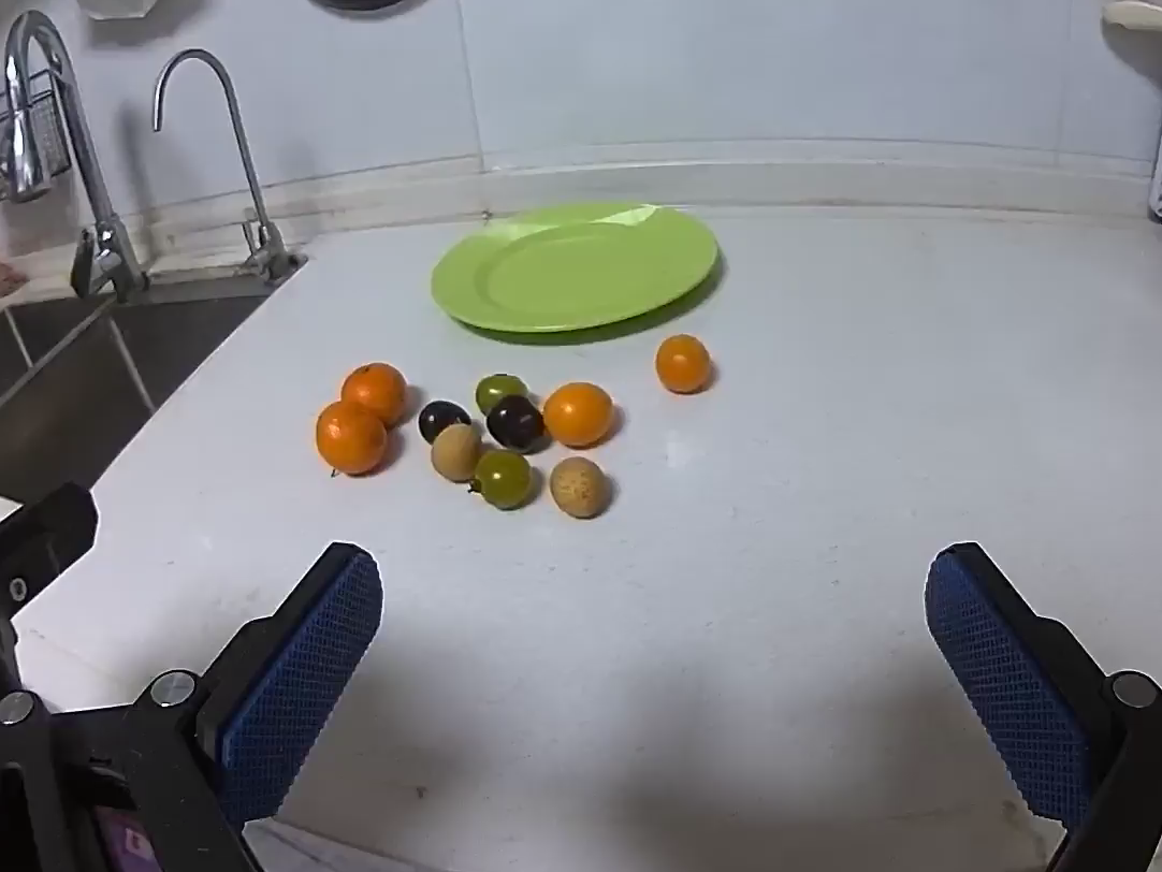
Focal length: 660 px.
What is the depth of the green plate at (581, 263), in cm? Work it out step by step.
Actual size ≈ 21.9 cm
Opposite edges: (431, 285), (717, 249)
Size in the image = √((717 - 431)² + (285 - 249)²) = 288 px
Distance = focal length × actual size / size in the image = 660 × 21.9 / 288 = 50.2 cm
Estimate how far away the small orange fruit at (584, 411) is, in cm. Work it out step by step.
Actual size ≈ 3.6 cm
Opposite edges: (548, 430), (610, 399)
Size in the image = √((610 - 548)² + (430 - 399)²) = 69 px
Distance = focal length × actual size / size in the image = 660 × 3.6 / 69 = 34.4 cm
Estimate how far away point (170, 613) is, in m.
0.246
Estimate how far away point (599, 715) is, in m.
0.214
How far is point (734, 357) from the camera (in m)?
0.407
